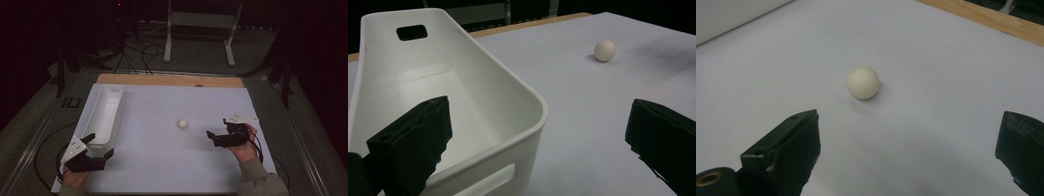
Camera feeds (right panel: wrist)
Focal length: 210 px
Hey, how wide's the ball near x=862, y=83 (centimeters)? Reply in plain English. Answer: About 3.9 cm across.
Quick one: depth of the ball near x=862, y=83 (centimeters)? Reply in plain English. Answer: 23.4 cm, roughly.
